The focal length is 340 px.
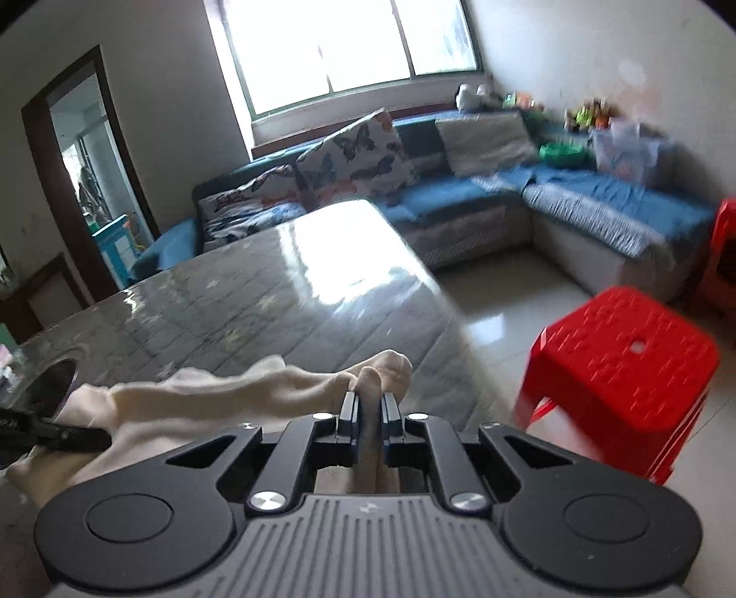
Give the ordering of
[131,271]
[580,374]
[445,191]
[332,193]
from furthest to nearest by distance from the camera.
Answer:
1. [332,193]
2. [445,191]
3. [131,271]
4. [580,374]

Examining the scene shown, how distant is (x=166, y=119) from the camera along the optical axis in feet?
5.33

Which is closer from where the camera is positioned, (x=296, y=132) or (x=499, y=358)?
(x=499, y=358)

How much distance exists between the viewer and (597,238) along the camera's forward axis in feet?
3.42

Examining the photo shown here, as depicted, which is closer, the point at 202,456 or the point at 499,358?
the point at 202,456

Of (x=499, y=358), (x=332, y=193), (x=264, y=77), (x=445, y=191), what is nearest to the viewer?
(x=499, y=358)

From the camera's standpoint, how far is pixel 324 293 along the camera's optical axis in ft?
1.07

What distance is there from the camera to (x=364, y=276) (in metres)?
0.34

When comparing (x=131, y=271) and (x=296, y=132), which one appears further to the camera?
(x=296, y=132)

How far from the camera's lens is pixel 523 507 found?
0.168 ft

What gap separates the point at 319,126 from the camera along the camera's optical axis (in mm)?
2187

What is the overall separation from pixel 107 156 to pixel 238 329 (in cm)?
472.8

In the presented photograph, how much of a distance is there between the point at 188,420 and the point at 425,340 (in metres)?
0.17

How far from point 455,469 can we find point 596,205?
55.28 inches

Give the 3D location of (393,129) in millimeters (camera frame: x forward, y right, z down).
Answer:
(1771, 149, -1104)

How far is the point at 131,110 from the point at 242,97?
952 millimetres

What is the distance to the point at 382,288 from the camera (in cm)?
31.0

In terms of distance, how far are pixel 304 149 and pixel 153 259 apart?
1.08m

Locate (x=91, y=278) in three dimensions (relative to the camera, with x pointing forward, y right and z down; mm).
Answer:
(2072, -2251, -314)

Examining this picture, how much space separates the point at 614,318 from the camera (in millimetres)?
458

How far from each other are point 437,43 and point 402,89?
0.63 m

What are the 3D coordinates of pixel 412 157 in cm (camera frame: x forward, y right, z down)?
(192.4, 27.4, -99.1)

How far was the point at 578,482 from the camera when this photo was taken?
5.4 cm
